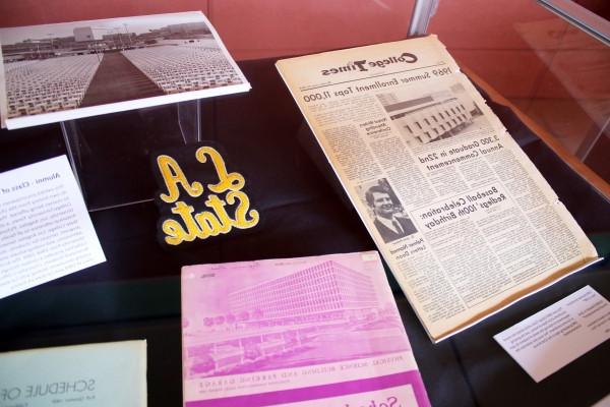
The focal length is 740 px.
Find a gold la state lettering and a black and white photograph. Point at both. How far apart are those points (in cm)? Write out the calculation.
Gold la state lettering: pixel (212, 200), depth: about 94.4 cm
Black and white photograph: pixel (431, 114), depth: about 108.1 cm
Difference across the image: about 33.0 cm
Depth difference = 108.1 - 94.4 = 13.7 cm
Total distance = sqrt(difference across the image^2 + depth difference^2) = sqrt(33.0^2 + 13.7^2) = 35.7 cm
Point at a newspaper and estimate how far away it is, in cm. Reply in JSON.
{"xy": [435, 179], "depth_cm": 99.8}
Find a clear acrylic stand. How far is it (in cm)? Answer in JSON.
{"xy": [126, 151], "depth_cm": 102.7}
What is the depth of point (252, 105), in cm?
115.0
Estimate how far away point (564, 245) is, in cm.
96.2
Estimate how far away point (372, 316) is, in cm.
84.4
